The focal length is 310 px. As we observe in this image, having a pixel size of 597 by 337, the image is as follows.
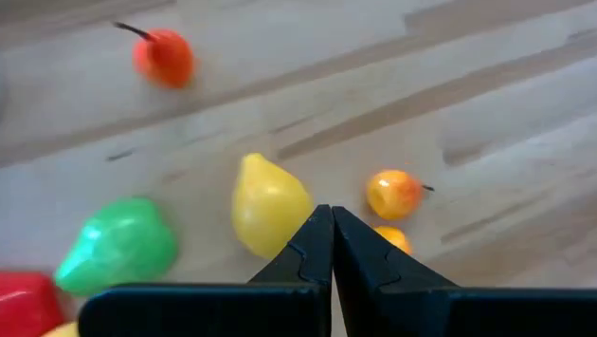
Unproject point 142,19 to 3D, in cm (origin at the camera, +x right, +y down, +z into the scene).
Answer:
(-9.1, -8.7, 18.0)

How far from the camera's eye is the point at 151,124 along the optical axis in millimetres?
177

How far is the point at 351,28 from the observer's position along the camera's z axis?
0.206 meters

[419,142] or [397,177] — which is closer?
[397,177]

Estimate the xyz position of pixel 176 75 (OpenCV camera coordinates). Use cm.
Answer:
(-6.6, -5.1, 16.7)

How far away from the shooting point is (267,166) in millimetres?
164

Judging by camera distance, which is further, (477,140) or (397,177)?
(477,140)

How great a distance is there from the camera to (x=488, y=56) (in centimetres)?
22.7

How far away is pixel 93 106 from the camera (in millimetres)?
172

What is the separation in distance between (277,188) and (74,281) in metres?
0.113

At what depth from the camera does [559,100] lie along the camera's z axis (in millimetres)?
238

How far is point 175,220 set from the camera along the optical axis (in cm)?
17.7

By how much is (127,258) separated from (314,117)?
13.2cm

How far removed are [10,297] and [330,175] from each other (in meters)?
0.176

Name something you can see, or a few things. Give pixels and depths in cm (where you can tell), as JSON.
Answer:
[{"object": "green pear", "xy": [118, 245], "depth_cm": 15.4}, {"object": "yellow lemon", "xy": [268, 203], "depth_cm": 15.2}, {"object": "stem", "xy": [136, 31]}]

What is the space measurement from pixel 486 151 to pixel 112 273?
0.823 feet

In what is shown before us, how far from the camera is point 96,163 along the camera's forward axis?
17.0 centimetres

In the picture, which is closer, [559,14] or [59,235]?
[59,235]
